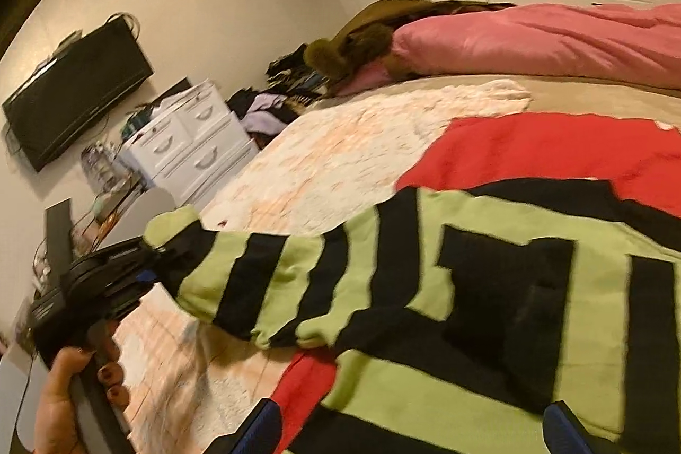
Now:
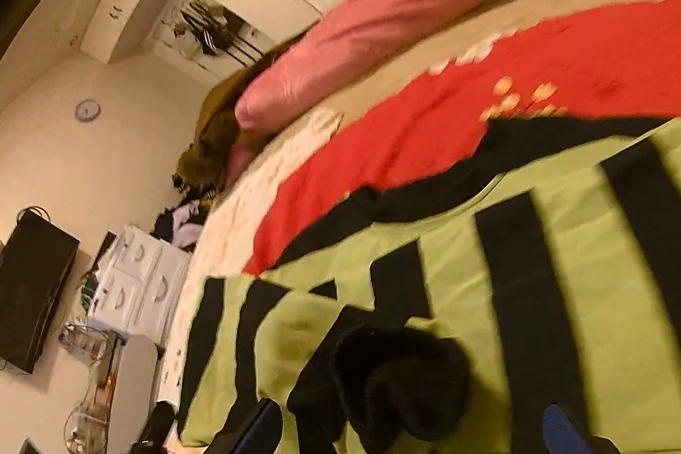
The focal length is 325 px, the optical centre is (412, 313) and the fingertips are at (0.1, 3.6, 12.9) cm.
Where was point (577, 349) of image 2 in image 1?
out of view
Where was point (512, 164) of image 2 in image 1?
out of view
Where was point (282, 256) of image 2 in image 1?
[484, 188]
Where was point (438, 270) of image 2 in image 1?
out of view
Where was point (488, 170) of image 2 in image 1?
out of view
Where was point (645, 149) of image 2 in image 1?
out of view
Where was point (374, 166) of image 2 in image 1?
[611, 170]
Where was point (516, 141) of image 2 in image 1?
out of view
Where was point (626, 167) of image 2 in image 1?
out of view
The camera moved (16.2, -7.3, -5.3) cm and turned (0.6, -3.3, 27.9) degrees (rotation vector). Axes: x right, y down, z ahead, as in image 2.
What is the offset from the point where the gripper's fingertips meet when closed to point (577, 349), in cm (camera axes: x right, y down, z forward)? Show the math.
Match in image 1: out of view, so can't triangulate
Depth ~ 13.9 cm
Right of the camera ~ 7.8 cm
Down from the camera ~ 1.7 cm
From the fingertips = (right, down, depth) - fingertips = (7.8, 1.7, 13.9) - (0.1, 3.6, 12.9) = (7.7, -1.9, 1.0) cm
Between the fingers? no
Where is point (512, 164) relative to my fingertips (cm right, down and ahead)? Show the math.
Match in image 1: out of view, so can't triangulate
Depth ~ 20.1 cm
Right of the camera ~ 6.9 cm
Down from the camera ~ -10.3 cm
From the fingertips = (right, down, depth) - fingertips = (6.9, -10.3, 20.1) - (0.1, 3.6, 12.9) = (6.8, -13.9, 7.2) cm
Between the fingers? no
